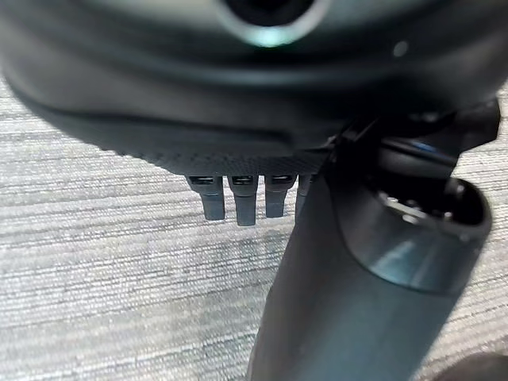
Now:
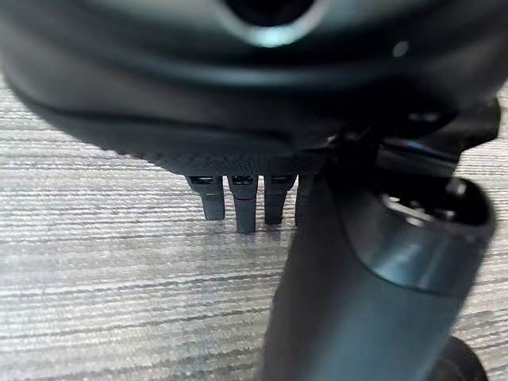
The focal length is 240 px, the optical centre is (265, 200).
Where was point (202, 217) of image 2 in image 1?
[264, 266]
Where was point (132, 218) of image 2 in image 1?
[201, 275]
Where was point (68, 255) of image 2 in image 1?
[152, 320]
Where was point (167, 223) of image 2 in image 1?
[234, 276]
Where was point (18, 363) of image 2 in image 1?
out of view
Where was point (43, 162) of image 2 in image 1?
[111, 230]
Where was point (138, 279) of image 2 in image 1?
[219, 335]
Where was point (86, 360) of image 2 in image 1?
out of view
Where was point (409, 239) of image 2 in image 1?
moved
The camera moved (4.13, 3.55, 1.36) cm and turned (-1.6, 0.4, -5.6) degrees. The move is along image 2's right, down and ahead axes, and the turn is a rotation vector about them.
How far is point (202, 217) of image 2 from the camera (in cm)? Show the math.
Same point in image 1: (264, 266)
Lens distortion: small
Corrected for the turn = (264, 266) rotated by (1.6, -0.4, 5.6) degrees = (256, 258)
Shift in x = 256 - 202 = 54 px
Pixels from centre = 256 - 265 = -9 px
Depth = (focal length × move right - pixels from centre × move ahead) / shift = (240 × 4.13 - (-9) × 1.36) / 54 = (991.2 - (-12.24)) / 54 = 1003.44 / 54 = 18.6 cm
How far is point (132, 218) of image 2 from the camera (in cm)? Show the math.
Same point in image 1: (201, 275)
Lens distortion: small
Corrected for the turn = (201, 275) rotated by (1.6, -0.4, 5.6) degrees = (193, 261)
Shift in x = 193 - 132 = 61 px
Pixels from centre = 193 - 265 = -72 px
Depth = (focal length × move right - pixels from centre × move ahead) / shift = (240 × 4.13 - (-72) × 1.36) / 61 = (991.2 - (-97.92)) / 61 = 1089.12 / 61 = 17.9 cm
